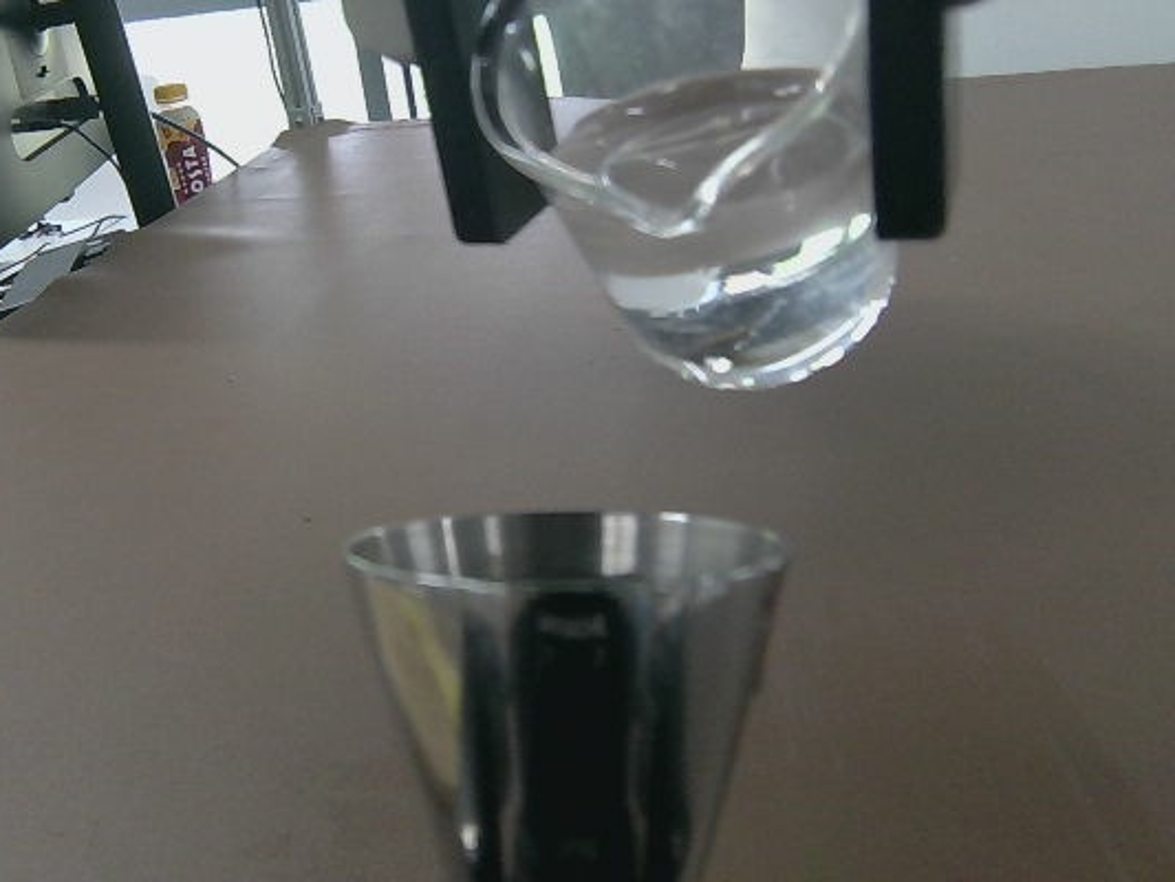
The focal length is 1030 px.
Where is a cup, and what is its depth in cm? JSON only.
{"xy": [673, 56], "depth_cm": 13.6}
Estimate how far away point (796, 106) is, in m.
0.129
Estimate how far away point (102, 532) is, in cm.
47.8
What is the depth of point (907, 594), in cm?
36.8
